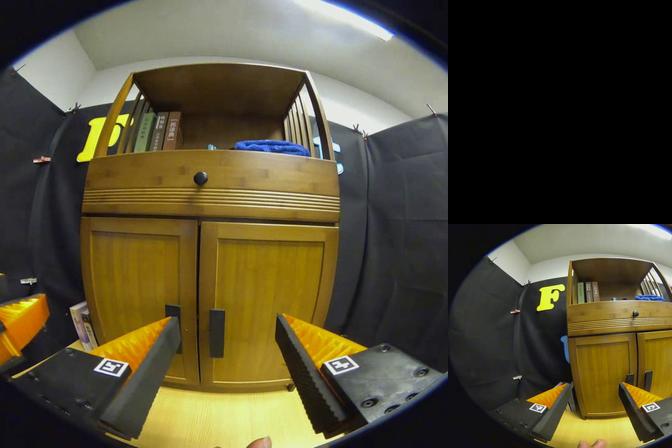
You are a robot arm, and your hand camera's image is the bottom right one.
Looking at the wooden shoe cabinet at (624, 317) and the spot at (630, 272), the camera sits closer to the wooden shoe cabinet at (624, 317).
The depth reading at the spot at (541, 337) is 94.0 cm.
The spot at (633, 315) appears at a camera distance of 30.0 cm.
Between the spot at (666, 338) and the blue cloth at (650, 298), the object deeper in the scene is the blue cloth at (650, 298).
